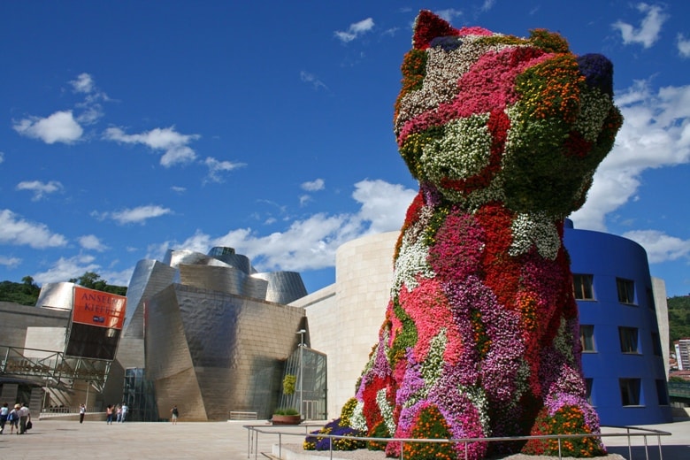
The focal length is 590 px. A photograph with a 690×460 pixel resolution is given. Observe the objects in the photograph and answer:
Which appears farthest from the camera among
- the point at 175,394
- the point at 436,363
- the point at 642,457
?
the point at 175,394

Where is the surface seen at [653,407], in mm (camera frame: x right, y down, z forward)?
(15419, 8871, 29359)

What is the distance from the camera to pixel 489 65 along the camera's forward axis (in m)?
9.84

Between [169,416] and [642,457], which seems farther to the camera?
[169,416]

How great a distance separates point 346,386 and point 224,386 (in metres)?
8.58

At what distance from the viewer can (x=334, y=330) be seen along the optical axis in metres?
39.7

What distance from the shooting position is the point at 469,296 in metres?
9.34

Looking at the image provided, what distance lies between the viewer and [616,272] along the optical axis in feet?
98.6

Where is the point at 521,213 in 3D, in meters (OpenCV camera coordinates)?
(2.91, -0.27, 9.70)

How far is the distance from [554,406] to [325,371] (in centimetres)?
3264

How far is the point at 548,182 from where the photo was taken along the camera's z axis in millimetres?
9594

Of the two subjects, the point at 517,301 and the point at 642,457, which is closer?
the point at 517,301

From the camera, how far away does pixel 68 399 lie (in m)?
47.3

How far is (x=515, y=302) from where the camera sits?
30.7 feet

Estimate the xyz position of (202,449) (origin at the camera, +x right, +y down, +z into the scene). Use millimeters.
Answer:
(-3854, 5930, 15836)

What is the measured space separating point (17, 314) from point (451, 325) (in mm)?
58246

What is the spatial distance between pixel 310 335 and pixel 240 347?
22.2 feet

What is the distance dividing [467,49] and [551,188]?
111 inches

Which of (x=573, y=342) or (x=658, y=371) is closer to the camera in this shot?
(x=573, y=342)

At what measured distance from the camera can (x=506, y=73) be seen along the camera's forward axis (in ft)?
31.6

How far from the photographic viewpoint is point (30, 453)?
15.2 meters

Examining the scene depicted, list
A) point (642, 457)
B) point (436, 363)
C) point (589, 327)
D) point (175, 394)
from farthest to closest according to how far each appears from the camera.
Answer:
point (175, 394) → point (589, 327) → point (642, 457) → point (436, 363)

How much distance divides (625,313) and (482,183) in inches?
954
